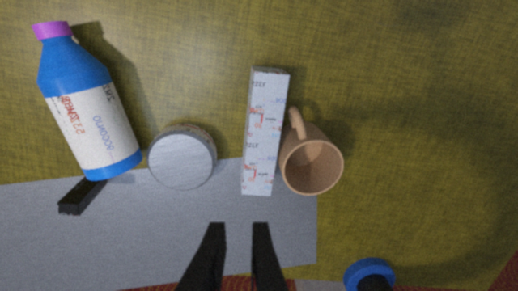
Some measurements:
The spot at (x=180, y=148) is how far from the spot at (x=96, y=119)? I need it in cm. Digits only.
9
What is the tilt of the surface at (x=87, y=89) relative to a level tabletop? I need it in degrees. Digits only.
42
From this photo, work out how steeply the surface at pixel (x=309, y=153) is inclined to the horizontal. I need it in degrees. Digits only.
0
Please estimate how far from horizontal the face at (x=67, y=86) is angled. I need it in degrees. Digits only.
14
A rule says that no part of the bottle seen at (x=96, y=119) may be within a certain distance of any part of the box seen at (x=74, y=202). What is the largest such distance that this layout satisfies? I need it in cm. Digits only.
2
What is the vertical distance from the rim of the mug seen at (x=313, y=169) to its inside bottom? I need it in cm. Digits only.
7
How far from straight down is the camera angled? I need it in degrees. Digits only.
24
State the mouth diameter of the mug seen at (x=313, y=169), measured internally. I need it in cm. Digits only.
7
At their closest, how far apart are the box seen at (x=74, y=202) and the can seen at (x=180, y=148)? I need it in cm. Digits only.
7
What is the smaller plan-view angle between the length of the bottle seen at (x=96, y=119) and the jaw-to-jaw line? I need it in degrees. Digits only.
80
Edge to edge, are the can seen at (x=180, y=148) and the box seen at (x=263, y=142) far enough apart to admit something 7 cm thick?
No
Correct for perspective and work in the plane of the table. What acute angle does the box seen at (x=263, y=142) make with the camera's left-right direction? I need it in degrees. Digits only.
83
